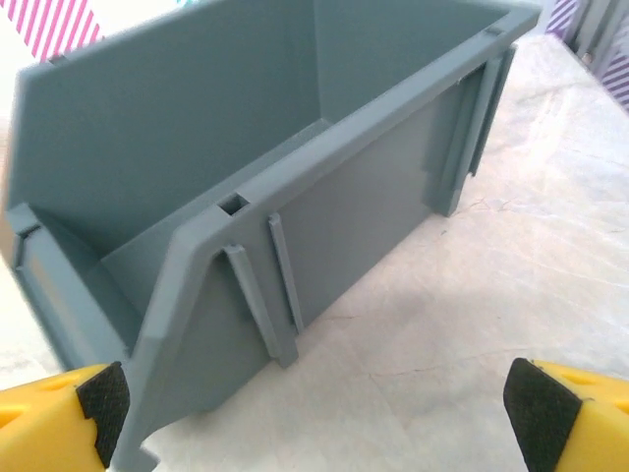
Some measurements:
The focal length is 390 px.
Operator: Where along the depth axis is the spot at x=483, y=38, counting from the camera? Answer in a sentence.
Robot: Looking through the camera, the spot at x=483, y=38 is about 16.0 cm away.
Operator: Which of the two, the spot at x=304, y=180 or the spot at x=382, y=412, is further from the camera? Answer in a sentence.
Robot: Comparing the spot at x=304, y=180 with the spot at x=382, y=412, the object at greater depth is the spot at x=382, y=412.
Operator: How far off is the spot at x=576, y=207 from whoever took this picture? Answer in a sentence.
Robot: Along the camera's viewing axis, the spot at x=576, y=207 is 24.9 cm out.
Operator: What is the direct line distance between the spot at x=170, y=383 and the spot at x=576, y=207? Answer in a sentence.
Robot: distance from the spot at x=170, y=383 to the spot at x=576, y=207 is roughly 25.9 cm
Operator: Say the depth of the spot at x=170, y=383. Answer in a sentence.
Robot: From the viewpoint of this photo, the spot at x=170, y=383 is 13.9 cm away.
